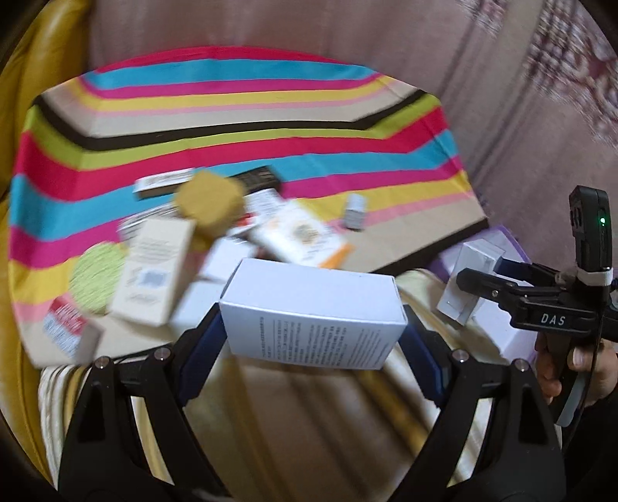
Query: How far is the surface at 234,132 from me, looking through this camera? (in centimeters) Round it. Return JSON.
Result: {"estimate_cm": 39}
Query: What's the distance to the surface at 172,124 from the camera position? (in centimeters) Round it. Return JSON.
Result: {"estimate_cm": 36}
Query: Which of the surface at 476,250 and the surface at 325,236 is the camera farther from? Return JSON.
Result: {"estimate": "surface at 325,236"}
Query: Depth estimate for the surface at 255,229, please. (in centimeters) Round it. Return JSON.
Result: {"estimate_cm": 19}
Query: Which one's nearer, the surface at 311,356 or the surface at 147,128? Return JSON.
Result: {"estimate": "surface at 311,356"}
